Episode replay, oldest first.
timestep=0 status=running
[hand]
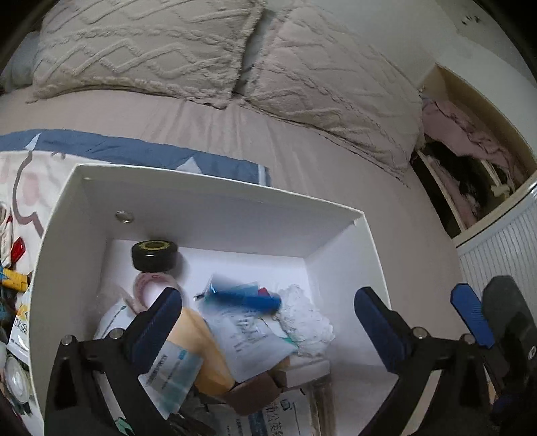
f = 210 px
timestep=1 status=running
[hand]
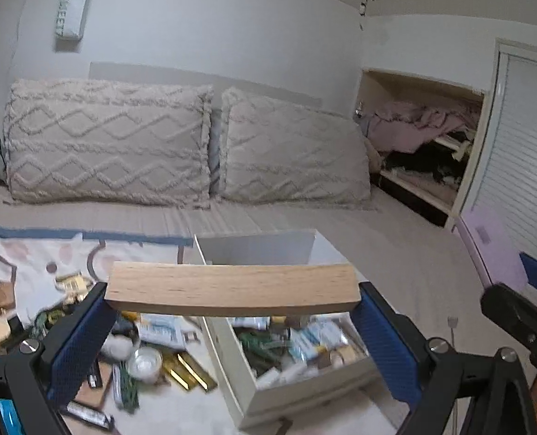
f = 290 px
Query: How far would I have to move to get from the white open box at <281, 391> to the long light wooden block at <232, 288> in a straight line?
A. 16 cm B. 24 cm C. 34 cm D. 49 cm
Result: B. 24 cm
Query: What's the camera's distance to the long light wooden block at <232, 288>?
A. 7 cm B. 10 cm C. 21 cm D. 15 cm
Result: B. 10 cm
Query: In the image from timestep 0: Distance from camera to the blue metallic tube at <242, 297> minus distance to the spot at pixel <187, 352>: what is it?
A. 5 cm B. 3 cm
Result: A. 5 cm
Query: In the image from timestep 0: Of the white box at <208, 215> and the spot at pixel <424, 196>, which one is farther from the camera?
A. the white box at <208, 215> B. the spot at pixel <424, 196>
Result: B. the spot at pixel <424, 196>
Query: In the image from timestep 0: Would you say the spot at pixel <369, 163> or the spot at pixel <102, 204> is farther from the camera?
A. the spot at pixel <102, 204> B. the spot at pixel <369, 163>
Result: B. the spot at pixel <369, 163>
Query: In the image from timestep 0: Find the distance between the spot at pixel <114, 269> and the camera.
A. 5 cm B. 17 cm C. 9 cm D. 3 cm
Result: B. 17 cm
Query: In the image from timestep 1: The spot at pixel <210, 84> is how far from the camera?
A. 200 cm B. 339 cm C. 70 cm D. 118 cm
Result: D. 118 cm
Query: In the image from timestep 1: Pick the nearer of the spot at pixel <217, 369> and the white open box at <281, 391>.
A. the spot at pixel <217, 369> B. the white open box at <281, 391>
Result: B. the white open box at <281, 391>
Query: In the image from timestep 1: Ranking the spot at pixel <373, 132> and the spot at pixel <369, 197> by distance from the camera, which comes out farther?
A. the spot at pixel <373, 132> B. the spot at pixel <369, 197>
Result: A. the spot at pixel <373, 132>
